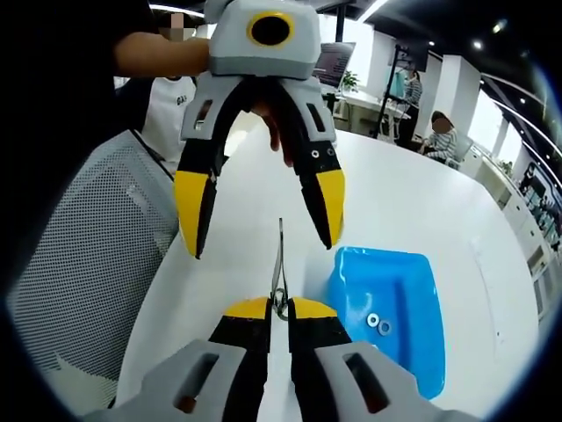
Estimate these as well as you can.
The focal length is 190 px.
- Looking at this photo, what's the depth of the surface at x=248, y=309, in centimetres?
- 8.8cm
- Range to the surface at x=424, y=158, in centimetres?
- 54.5cm
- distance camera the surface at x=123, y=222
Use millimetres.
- 171mm
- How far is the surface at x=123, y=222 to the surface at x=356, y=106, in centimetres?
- 286.6cm
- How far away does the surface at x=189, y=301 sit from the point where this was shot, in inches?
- 6.7in
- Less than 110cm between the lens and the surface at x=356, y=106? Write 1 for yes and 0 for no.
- 0
